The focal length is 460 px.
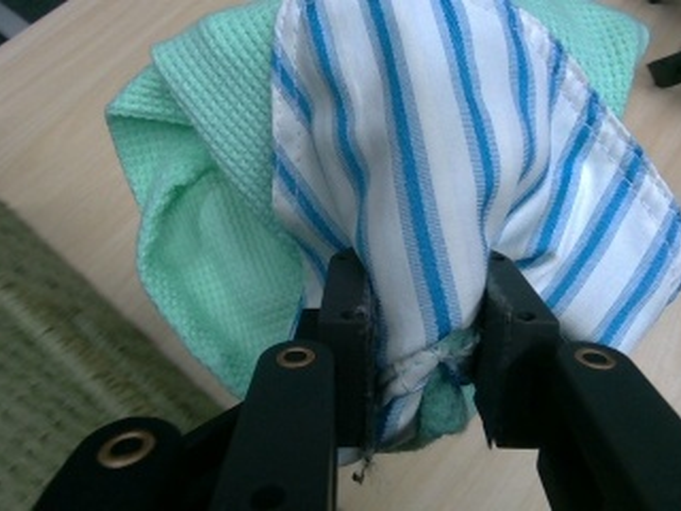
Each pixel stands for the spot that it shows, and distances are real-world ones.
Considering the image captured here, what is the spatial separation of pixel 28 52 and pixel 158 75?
346 millimetres

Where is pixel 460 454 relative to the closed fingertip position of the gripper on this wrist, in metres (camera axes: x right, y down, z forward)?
(0.048, 0.102, 0.136)

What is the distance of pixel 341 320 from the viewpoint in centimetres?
7.6

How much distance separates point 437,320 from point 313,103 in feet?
0.171

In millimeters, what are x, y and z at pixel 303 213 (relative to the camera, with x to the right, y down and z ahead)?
(-8, -9, 107)

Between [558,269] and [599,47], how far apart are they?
66mm

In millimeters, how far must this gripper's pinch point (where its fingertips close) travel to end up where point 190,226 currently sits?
68

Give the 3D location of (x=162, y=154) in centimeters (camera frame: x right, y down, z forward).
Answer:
(-5.0, -2.9, 13.5)

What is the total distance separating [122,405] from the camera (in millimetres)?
156

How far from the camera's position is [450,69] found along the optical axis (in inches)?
3.33

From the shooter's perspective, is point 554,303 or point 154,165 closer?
point 554,303

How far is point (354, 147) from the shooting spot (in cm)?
9.1

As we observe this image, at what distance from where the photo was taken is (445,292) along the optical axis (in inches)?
3.26

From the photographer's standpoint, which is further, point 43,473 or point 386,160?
point 43,473

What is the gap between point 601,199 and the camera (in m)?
0.096

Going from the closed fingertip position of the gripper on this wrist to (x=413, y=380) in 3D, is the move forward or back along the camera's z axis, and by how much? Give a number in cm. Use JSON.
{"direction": "back", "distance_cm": 2.7}

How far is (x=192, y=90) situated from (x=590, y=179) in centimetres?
9.4

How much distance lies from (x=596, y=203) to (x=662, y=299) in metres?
0.025

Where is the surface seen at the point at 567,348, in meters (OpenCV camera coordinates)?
(0.036, 0.015, 0.070)

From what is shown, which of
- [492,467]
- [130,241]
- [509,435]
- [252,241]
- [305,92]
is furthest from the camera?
[130,241]

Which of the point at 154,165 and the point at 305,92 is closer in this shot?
the point at 305,92

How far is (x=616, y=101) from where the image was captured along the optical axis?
4.55 inches

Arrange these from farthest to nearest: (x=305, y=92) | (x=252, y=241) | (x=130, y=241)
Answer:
(x=130, y=241) > (x=252, y=241) > (x=305, y=92)

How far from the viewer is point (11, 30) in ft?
4.203

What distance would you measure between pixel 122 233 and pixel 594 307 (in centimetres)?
29.6

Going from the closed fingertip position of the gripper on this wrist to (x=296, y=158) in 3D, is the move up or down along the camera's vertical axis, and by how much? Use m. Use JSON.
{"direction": "up", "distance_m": 0.029}

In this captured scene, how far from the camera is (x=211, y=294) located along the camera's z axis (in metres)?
0.135
